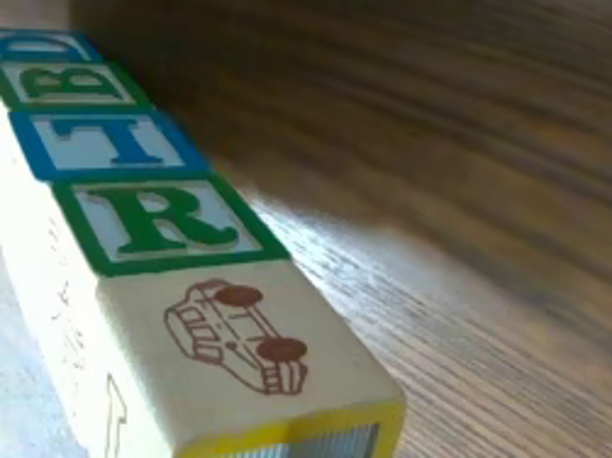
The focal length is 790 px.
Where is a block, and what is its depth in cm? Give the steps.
Pixel: (76, 144)
Edge pixels: (21, 147), (189, 142)
Size in pixels = √((189 - 21)² + (147 - 142)²) = 168 px
Actual size ≈ 2.9 cm
Depth = focal length × actual size / size in pixels = 790 × 2.9 / 168 = 13.6 cm
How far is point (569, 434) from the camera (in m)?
0.13
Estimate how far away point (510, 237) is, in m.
0.13
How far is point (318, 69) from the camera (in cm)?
15.1
